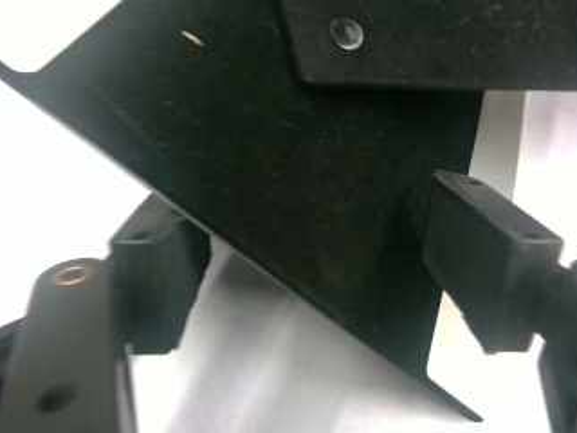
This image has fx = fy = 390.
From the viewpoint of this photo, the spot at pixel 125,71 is 7.8 centimeters away.
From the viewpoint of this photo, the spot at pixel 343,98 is 9.6 centimeters away.
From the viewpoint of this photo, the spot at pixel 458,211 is 8.4 centimeters away.
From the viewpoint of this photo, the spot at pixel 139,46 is 8.0 centimeters away.
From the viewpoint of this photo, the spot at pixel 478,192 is 8.7 centimeters away.
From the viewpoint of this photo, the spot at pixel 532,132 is 18.2 centimeters away.
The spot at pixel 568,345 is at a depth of 6.0 centimeters.
